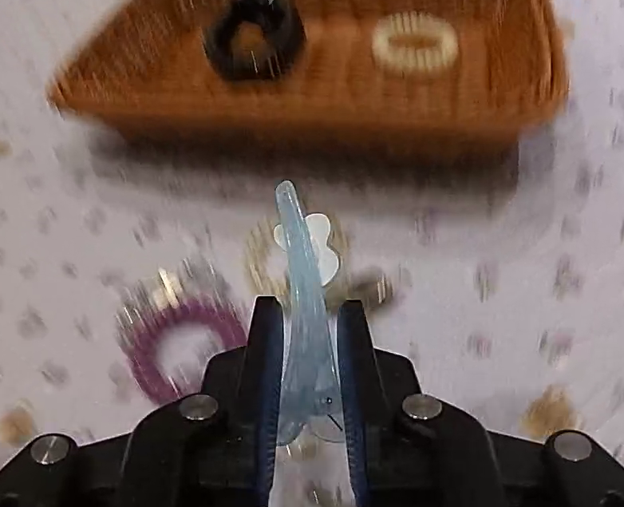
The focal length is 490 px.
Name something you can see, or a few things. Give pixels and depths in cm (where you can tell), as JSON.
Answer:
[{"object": "translucent blue hair clip", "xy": [302, 279]}, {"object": "black scrunchie", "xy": [252, 44]}, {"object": "long brown wicker basket", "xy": [539, 39], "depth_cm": 20.3}, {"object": "purple coil hair tie", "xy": [174, 342]}, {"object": "cream coil hair tie", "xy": [414, 45]}]

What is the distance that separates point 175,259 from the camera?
0.240 meters

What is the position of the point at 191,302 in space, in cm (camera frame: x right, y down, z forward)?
(-5.5, 2.3, 22.2)

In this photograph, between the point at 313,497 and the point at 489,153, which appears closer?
the point at 313,497

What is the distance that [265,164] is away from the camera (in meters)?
0.271

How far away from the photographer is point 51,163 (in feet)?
0.971

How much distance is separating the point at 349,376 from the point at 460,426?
27 millimetres

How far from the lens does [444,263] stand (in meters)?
0.213

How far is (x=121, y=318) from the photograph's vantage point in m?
0.223

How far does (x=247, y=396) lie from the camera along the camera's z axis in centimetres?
8.7

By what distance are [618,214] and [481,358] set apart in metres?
0.104

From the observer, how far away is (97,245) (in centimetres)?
25.1

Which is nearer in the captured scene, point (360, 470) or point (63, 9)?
point (360, 470)

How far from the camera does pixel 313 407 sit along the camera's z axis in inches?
4.73

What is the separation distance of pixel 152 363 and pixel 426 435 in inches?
6.12

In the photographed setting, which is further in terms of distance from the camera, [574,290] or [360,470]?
[574,290]

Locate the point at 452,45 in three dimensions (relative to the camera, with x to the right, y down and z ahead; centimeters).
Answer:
(8.8, -12.6, 27.4)

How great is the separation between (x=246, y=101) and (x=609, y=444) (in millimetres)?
209
